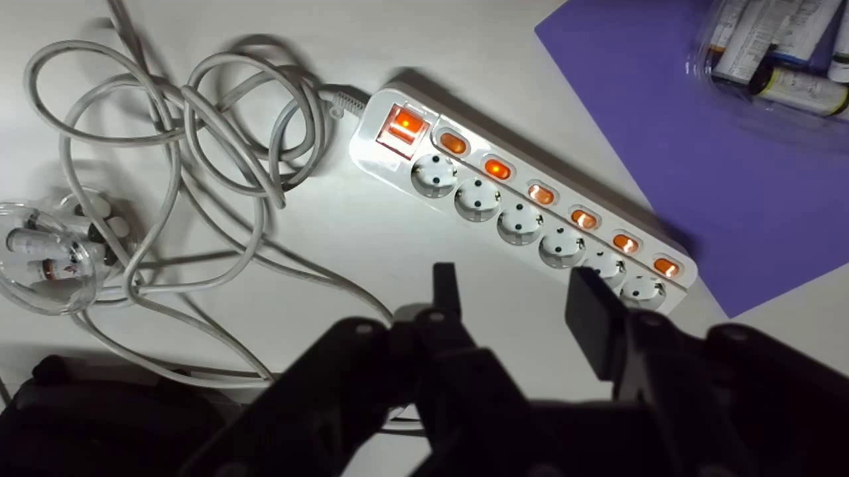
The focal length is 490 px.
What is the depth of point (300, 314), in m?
0.53
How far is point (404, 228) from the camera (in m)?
0.47
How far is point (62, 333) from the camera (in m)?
0.59
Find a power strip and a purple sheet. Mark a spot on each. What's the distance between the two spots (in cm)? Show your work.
Power strip: at (420, 148), depth ≈ 39.5 cm
Purple sheet: at (747, 191), depth ≈ 41.4 cm
Gap in the image plane ≈ 28.0 cm
Depth gap = 41.4 - 39.5 = 1.9 cm
Straight-line distance = sqrt(gap in the image plane^2 + depth gap^2) = sqrt(28.0^2 + 1.9^2) = 28.1 cm
